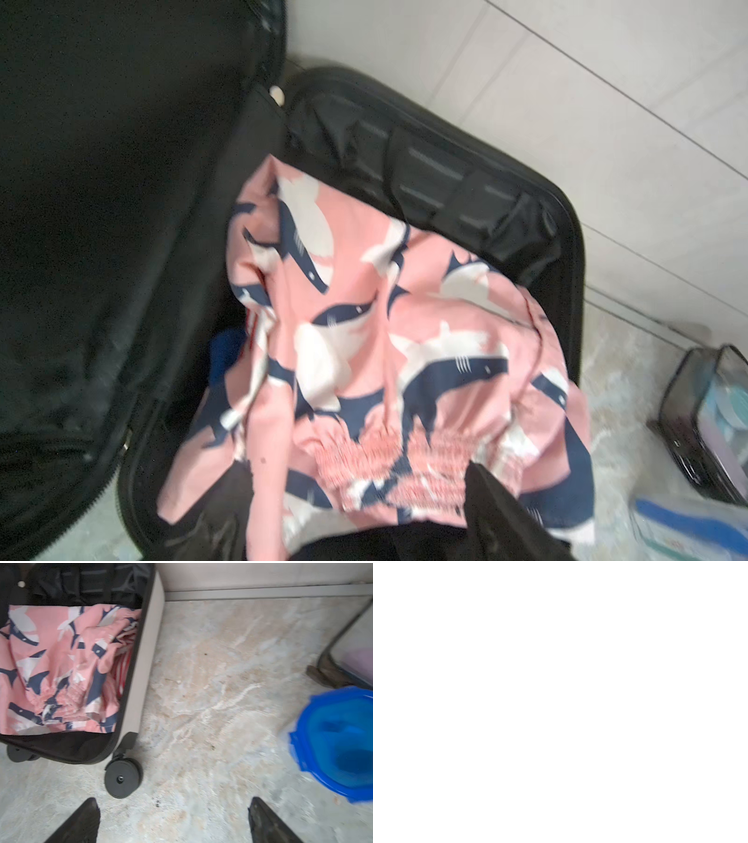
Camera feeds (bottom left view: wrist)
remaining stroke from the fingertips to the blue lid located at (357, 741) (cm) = 8.3
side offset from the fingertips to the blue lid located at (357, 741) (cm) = 17.9 to the right
